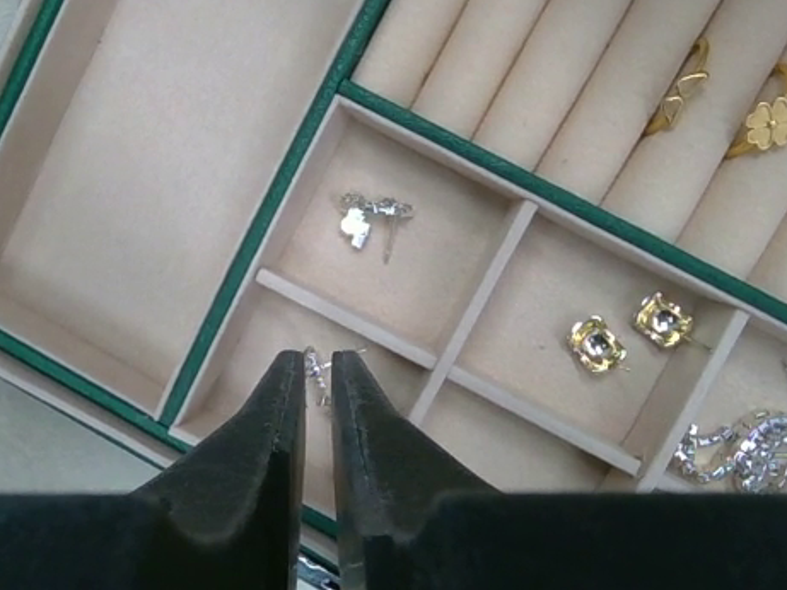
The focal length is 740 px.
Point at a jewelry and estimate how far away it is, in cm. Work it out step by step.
Position in the image: (690, 80)
Endpoints: (658, 132), (709, 46)
Size in the image = √((709 - 658)² + (132 - 46)²) = 100 px
Physical size ≈ 2.0 cm
Distance from the camera = focal length × physical size / size in the image = 740 × 2.0 / 100 = 14.8 cm
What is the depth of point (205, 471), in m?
0.09
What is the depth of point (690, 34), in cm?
15.0
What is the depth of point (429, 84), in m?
0.16
